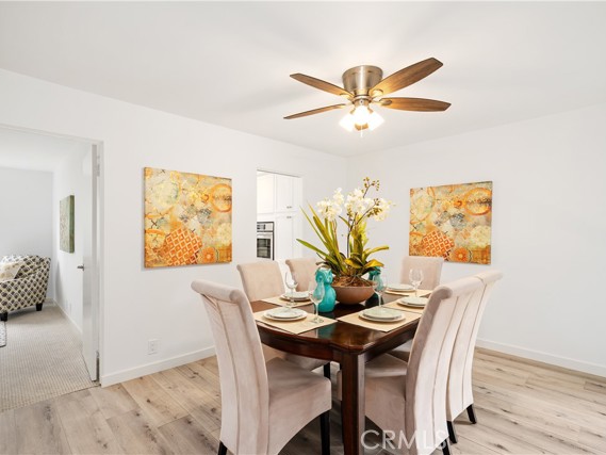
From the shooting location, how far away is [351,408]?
149 centimetres

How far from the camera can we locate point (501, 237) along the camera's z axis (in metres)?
3.41

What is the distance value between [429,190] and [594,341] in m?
2.02

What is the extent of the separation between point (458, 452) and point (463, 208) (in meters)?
2.47

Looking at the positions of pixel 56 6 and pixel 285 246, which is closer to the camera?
pixel 56 6

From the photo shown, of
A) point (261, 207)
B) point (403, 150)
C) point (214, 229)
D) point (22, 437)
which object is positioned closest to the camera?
point (22, 437)

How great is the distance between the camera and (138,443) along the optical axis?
186 centimetres

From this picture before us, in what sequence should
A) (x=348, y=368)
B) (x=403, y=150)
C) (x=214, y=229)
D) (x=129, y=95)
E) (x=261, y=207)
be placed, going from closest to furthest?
(x=348, y=368) < (x=129, y=95) < (x=214, y=229) < (x=403, y=150) < (x=261, y=207)

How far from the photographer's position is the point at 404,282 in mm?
3200

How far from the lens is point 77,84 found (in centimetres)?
232

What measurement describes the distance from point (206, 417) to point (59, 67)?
2508 millimetres

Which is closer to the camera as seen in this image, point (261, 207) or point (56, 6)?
point (56, 6)

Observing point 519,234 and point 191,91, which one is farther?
point 519,234

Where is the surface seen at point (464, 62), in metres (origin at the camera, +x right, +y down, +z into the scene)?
(1.02, -1.04, 2.09)

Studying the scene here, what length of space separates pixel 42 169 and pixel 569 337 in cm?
761

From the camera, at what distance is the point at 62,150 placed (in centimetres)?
422

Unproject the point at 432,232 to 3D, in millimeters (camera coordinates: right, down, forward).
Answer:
(1510, 61, 3864)

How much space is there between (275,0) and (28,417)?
9.63 feet

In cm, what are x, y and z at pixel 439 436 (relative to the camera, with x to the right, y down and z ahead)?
(70, 107, 170)

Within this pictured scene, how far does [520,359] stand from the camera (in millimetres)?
3248

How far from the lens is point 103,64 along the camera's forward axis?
205cm

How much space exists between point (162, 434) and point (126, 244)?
146cm

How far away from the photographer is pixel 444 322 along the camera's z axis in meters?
1.58
